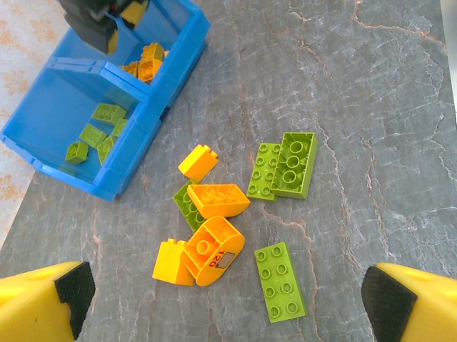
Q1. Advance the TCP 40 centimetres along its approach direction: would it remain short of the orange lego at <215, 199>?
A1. no

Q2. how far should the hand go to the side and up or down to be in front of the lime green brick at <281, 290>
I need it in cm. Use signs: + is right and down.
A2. [4.6, 12.6]

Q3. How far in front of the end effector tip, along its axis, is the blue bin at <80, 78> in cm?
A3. 37.1

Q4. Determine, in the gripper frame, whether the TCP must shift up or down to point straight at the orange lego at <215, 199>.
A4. down

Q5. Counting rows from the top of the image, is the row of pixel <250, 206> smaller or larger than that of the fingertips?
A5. smaller

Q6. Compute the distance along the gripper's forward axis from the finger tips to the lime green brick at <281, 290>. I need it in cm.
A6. 10.4

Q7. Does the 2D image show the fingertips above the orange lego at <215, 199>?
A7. no

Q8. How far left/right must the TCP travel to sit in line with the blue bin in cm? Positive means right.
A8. -22.7

